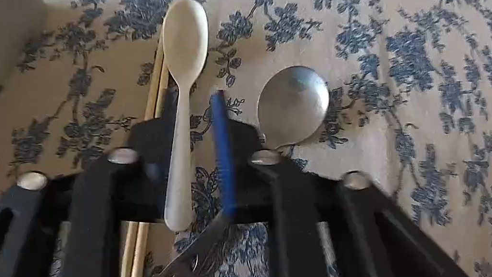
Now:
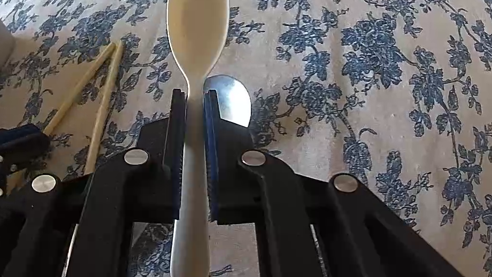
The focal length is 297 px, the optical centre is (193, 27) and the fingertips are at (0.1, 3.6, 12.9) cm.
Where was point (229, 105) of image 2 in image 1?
[318, 94]
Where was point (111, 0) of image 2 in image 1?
out of view
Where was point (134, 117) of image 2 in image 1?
[207, 100]
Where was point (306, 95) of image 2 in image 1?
[363, 91]
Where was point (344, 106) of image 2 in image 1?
[393, 103]
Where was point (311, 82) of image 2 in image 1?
[367, 80]
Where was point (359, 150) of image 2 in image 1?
[406, 140]
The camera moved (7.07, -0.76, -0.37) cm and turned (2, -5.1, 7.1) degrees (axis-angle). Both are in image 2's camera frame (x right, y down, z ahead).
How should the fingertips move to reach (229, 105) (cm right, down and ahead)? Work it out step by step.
Match in image 1: (318, 94)
Lens distortion: large, but it mostly cancels out here
Corrected for the turn = (318, 94) rotated by (-2, 5.1, -7.1) degrees = (360, 90)
Disparity in x = 360 - 229 = 131 px
Pixels from centre = 360 - 193 = 167 px
Depth = (focal length × move right - pixels from centre × move ahead) / disparity = (297 × 7.07 - 167 × (-0.37)) / 131 = (2099.79 - (-61.79)) / 131 = 2161.58 / 131 = 16.5 cm
Right of the camera ≈ 2.1 cm
Down from the camera ≈ 4.5 cm
Offset = (right, down, depth) - fingertips = (2.1, 4.5, 16.5) - (0.1, 3.6, 12.9) = (2.0, 0.9, 3.6) cm
Would closing now pinch that exact spot? no
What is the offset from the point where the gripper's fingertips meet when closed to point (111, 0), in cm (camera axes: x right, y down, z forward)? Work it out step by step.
Match in image 1: out of view, so can't triangulate
Estimated depth ≈ 28.2 cm
Right of the camera ≈ -8.0 cm
Down from the camera ≈ -2.6 cm
Offset = (right, down, depth) - fingertips = (-8.0, -2.6, 28.2) - (0.1, 3.6, 12.9) = (-8.1, -6.2, 15.3) cm
Would closing now pinch that exact spot? no
